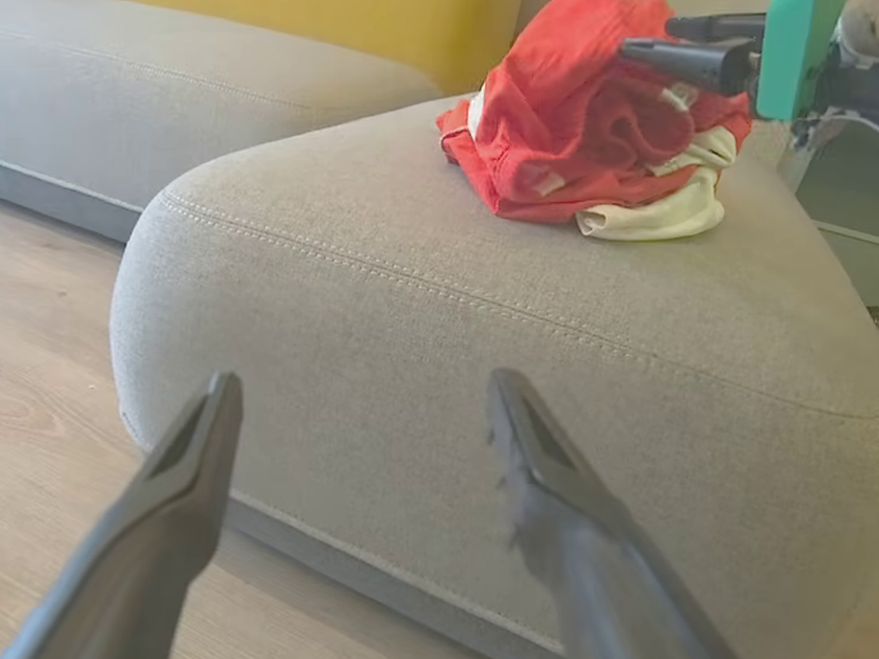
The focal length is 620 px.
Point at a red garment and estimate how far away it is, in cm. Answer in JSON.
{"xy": [582, 125], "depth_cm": 41.4}
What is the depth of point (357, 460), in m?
0.439
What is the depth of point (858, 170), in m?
1.463
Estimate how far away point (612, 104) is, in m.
0.413
